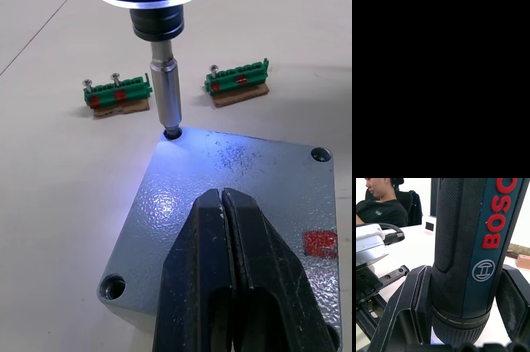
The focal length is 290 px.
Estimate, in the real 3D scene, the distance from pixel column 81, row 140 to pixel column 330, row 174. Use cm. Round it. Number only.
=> 15
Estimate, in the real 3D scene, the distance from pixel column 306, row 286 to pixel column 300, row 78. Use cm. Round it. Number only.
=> 20
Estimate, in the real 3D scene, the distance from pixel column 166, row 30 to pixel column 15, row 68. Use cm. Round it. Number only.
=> 22
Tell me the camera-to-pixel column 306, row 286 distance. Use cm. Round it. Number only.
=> 6
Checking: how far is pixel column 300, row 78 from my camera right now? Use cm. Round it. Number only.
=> 22
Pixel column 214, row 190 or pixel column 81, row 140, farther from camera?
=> pixel column 81, row 140
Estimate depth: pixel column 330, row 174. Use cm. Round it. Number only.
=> 11
